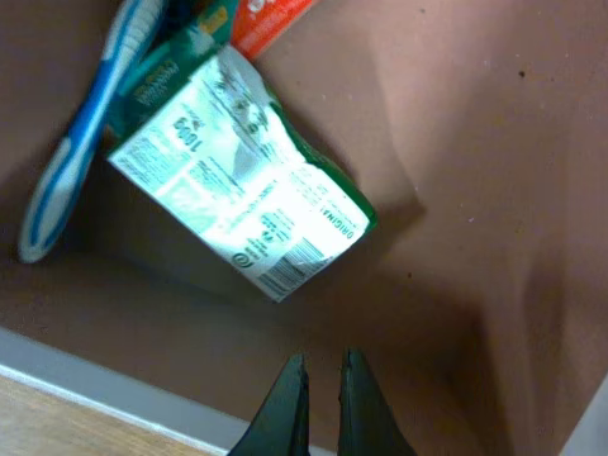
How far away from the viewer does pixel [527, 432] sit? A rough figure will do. 5 in
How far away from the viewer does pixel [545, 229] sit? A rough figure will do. 6 in
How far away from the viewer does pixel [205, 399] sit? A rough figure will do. 5 in
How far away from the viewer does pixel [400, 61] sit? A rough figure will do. 7 in
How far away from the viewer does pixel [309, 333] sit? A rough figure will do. 8 in
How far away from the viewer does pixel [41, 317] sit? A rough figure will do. 5 in
